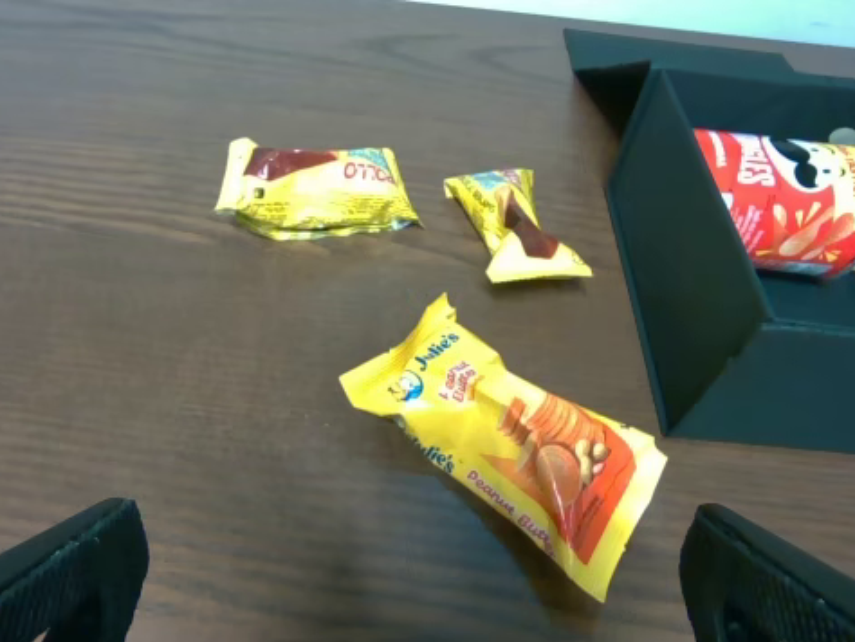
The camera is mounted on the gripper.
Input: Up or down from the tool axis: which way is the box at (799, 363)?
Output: Down.
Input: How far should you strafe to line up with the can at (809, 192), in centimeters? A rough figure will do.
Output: 19cm to the right.
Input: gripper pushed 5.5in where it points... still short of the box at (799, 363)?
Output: No.
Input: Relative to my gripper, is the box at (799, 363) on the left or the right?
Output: Right.
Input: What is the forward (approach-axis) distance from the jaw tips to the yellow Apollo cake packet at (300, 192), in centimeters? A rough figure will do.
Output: Roughly 23cm.
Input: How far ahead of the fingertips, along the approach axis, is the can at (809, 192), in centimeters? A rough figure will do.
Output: Roughly 20cm.
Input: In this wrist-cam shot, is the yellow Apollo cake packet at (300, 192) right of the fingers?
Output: No.
